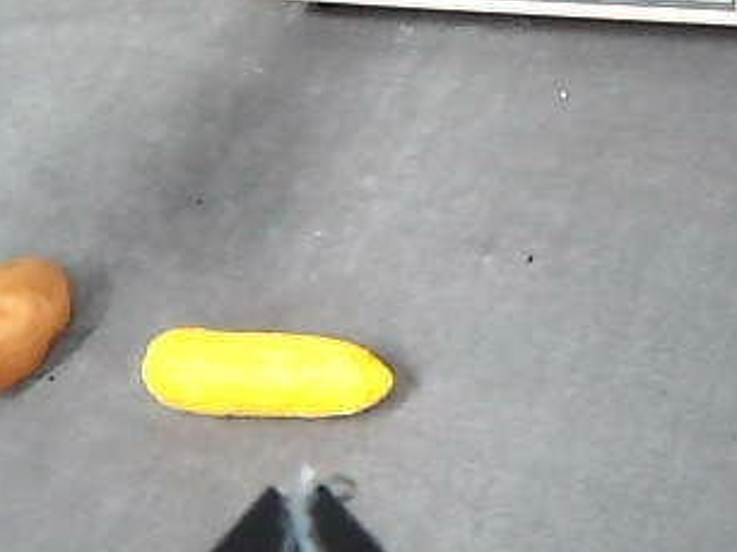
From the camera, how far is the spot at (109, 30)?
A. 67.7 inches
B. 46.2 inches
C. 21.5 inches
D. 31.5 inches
D. 31.5 inches
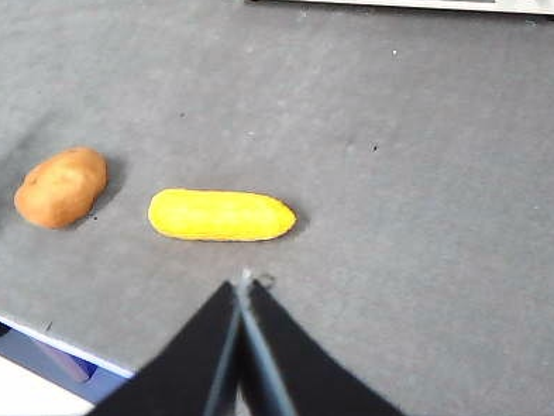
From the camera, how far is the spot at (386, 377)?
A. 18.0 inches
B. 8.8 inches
A. 18.0 inches
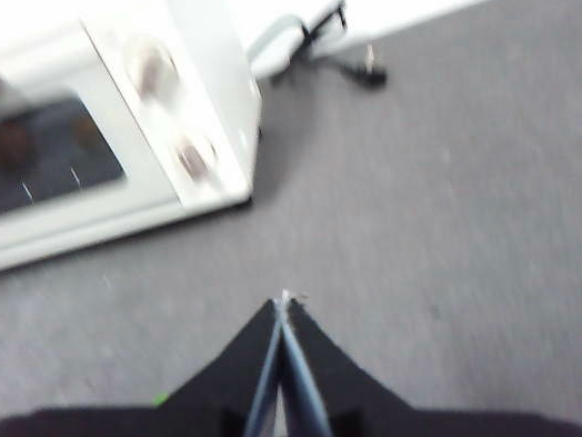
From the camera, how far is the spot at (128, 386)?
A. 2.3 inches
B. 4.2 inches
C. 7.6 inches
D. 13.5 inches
D. 13.5 inches
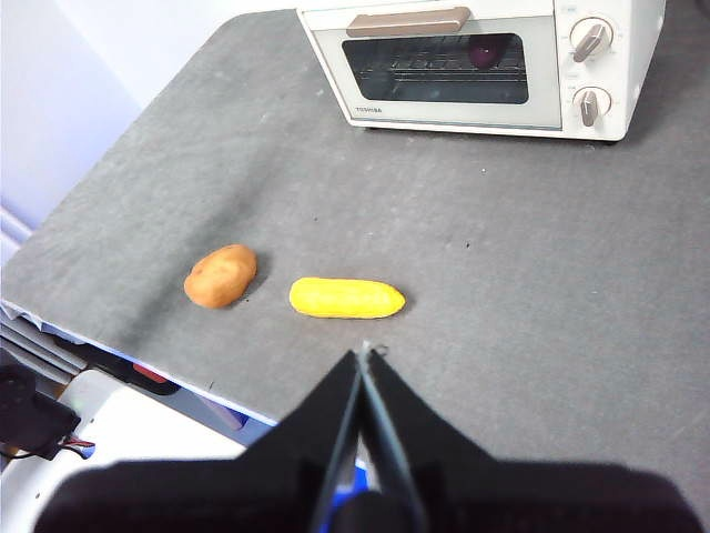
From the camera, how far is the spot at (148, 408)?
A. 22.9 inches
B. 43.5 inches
A. 22.9 inches
